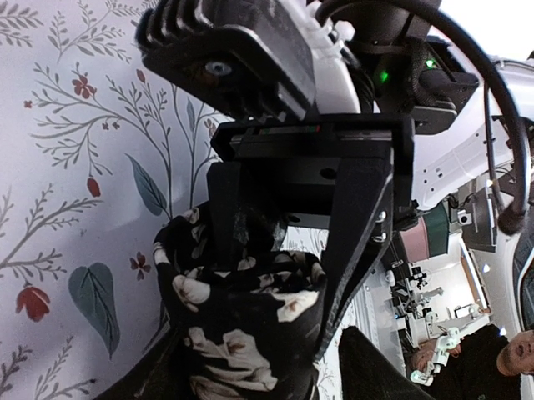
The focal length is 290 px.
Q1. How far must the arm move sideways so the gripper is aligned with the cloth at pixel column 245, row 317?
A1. 0.5 cm to the left

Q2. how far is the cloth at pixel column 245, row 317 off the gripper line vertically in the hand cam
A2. 3.0 cm up

